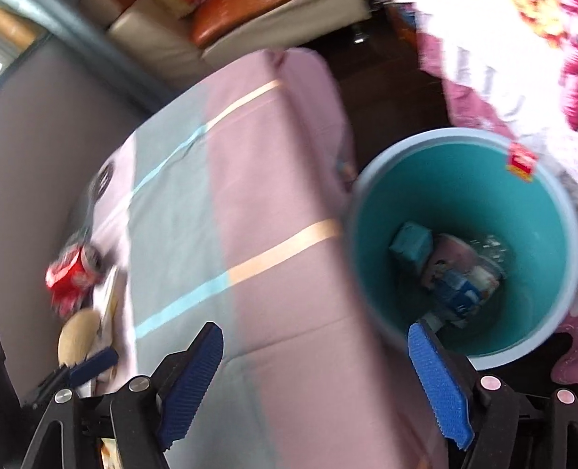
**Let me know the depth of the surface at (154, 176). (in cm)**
36.8 centimetres

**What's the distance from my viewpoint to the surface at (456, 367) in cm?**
7.6 centimetres

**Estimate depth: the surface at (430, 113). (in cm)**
77.2 centimetres

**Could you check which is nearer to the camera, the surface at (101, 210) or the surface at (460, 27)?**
the surface at (460, 27)

